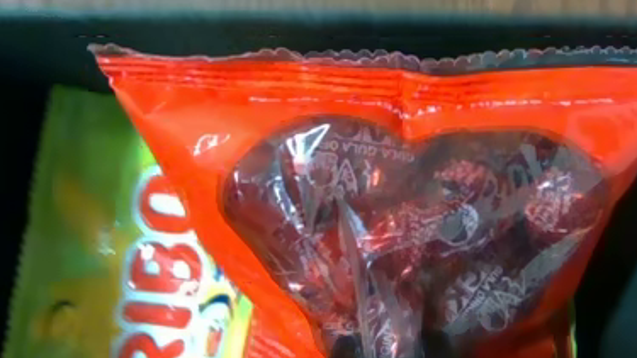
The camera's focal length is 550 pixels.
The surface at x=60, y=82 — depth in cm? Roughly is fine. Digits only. 16
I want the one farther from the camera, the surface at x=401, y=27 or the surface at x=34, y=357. surface at x=34, y=357
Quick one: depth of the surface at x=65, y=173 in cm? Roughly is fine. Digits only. 17
